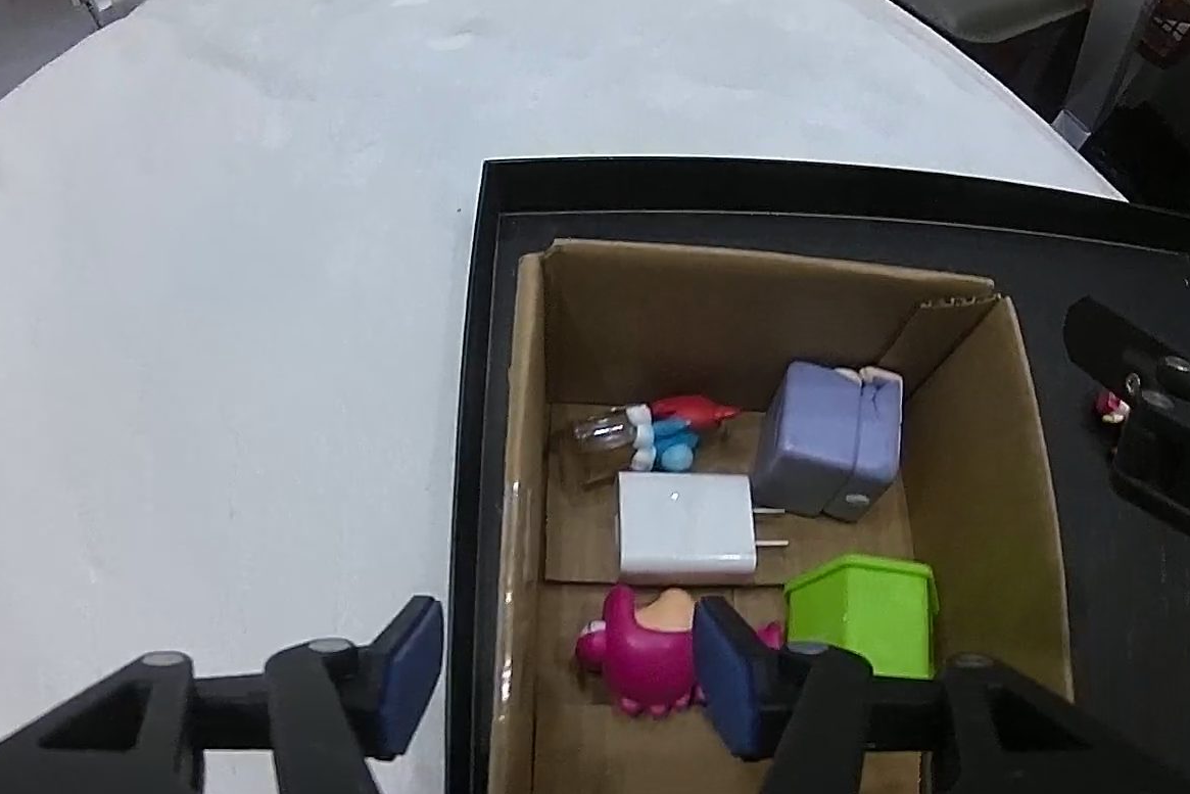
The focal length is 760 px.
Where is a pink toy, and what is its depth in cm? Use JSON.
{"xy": [643, 661], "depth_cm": 22.9}
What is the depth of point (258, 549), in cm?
28.6
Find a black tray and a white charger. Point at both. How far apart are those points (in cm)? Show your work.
Black tray: at (1177, 638), depth ≈ 25.9 cm
White charger: at (682, 527), depth ≈ 24.6 cm
Gap in the image plane ≈ 25.3 cm
Depth gap = 25.9 - 24.6 = 1.3 cm
Total distance = √(gap in the image plane² + depth gap²) = √(25.3² + 1.3²) = 25.3 cm
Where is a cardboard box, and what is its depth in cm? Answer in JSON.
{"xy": [615, 324], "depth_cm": 24.1}
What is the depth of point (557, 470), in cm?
28.0
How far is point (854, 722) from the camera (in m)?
0.078
